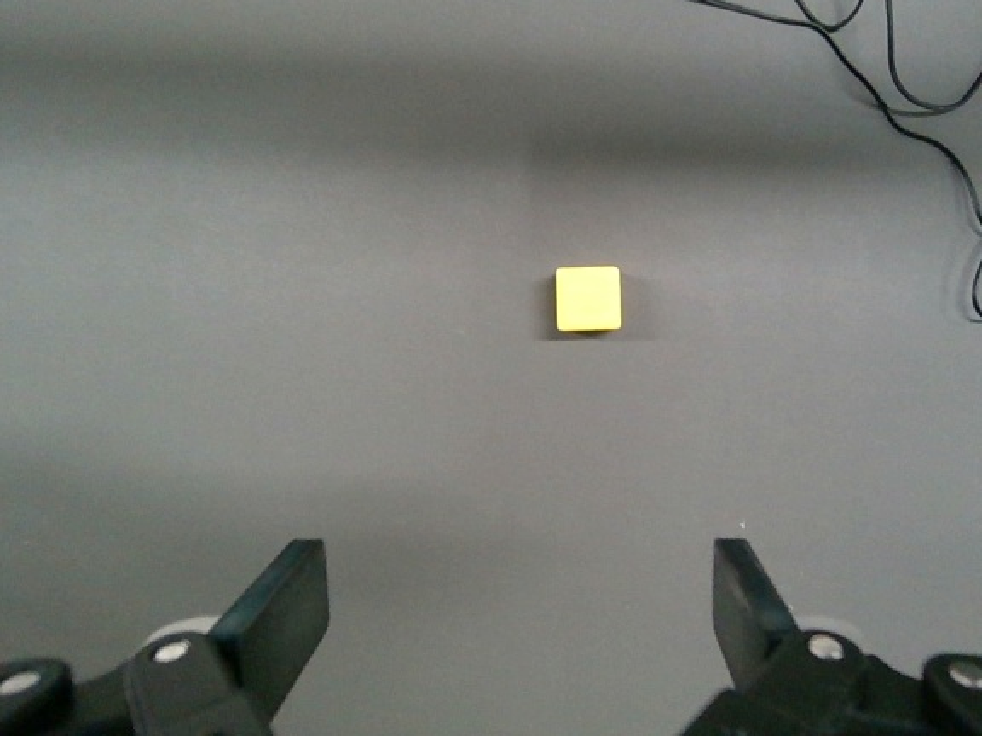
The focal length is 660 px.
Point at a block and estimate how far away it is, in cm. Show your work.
Position in the image: (589, 292)
Opposite edges: (556, 299), (619, 299)
Apparent size = 619 - 556 = 63 px
Real size ≈ 5.1 cm
Depth = focal length · real size / apparent size = 660 · 5.1 / 63 = 53.4 cm
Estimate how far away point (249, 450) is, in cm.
59.1
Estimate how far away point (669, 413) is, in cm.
58.2
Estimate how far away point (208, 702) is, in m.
0.088
